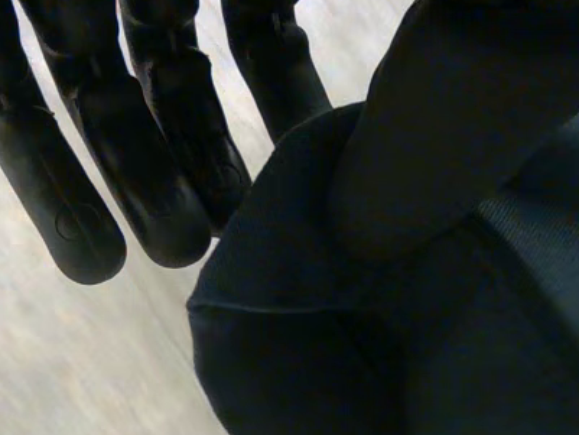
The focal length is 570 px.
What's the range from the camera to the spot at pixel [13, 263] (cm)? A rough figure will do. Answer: 64 cm
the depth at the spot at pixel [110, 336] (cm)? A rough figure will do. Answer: 65 cm
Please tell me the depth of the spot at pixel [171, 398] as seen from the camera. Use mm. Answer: 655 mm
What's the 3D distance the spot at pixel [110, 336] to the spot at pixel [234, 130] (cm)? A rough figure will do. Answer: 32 cm
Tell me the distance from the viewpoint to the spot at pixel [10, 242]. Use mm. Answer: 642 mm
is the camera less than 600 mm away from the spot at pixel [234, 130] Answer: no
